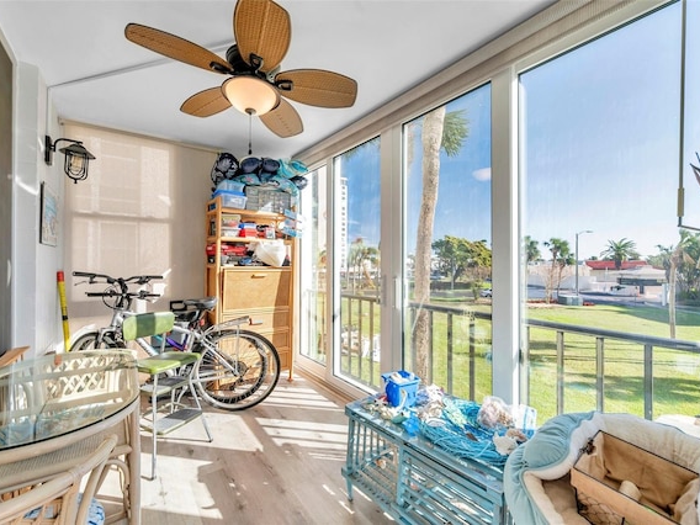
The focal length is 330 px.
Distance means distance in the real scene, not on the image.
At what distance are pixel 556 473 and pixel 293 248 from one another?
116 inches

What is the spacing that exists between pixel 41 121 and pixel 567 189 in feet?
10.8

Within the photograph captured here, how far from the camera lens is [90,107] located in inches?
104

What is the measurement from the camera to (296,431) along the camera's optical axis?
2485mm

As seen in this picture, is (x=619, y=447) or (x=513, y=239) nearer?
(x=619, y=447)

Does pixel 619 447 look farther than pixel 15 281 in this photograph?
No

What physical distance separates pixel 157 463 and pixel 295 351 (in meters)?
1.92

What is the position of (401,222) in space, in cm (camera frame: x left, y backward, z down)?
(-39, -258, -31)

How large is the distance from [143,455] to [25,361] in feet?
3.25

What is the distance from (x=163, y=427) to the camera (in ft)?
7.51

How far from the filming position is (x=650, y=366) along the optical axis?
1502 mm

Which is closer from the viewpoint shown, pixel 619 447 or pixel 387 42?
pixel 619 447

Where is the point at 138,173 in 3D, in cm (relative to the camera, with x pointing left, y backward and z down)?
(207, -320, -87)

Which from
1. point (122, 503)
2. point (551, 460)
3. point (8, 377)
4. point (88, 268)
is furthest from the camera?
point (88, 268)

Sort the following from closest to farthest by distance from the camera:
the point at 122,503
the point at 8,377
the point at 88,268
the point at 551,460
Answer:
the point at 551,460, the point at 8,377, the point at 122,503, the point at 88,268

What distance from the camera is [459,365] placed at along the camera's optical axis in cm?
227

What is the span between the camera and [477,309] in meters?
2.11

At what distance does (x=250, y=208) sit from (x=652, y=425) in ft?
10.5

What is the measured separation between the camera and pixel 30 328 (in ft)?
6.65

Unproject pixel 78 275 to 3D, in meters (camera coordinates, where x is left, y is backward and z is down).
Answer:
(2.21, -2.65, 0.10)

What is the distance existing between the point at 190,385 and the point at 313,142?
251cm

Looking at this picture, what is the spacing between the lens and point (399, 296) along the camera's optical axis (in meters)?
2.58

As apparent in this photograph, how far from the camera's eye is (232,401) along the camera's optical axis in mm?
2889
